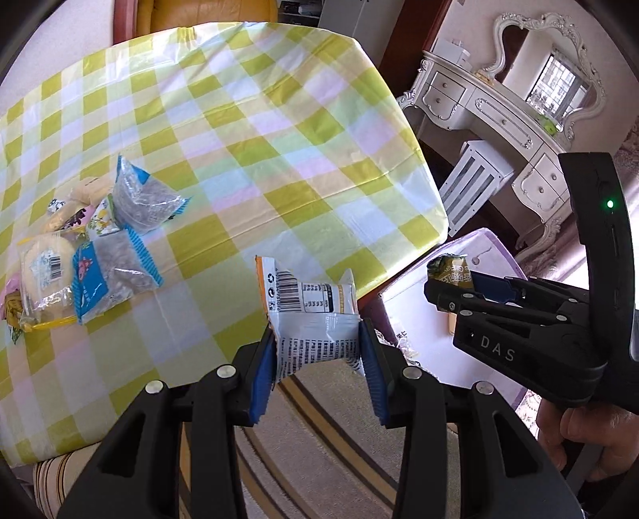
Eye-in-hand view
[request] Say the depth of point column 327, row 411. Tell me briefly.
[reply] The camera is 0.127 meters from point column 327, row 411.
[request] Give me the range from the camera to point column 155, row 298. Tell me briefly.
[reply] About 0.173 meters.
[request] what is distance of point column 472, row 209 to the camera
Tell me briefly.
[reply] Approximately 1.049 meters.
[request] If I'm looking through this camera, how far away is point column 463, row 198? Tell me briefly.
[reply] About 1.060 meters.
